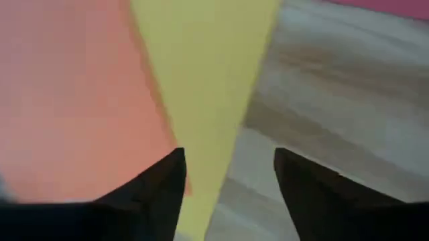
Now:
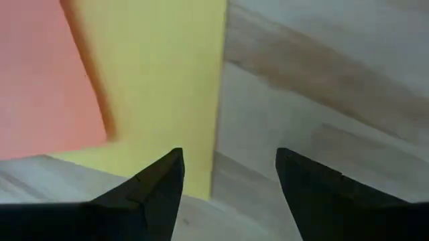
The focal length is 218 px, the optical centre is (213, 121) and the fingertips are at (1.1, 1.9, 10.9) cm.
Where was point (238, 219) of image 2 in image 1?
[253, 230]
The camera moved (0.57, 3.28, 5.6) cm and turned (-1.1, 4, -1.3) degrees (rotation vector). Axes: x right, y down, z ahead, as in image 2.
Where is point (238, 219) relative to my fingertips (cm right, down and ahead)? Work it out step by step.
Same point in image 1: (253, 230)
Lens distortion: small
With the camera's turn undone = (253, 230) rotated by (1.1, -4, 1.3) degrees = (235, 224)
Shift in y = 224 - 219 = 5 px, too small to triangulate
Estimated depth ~ 12.3 cm
Right of the camera = (x - centre x) * depth / focal length = (238 - 213) * 12.3 / 218 = 1.4 cm
Down from the camera = (y - centre y) * depth / focal length = (219 - 121) * 12.3 / 218 = 5.5 cm
Offset = (right, down, depth) - fingertips = (1.4, 5.5, 12.3) - (1.1, 1.9, 10.9) = (0.3, 3.6, 1.4) cm
Is that point where the fingertips would close? no
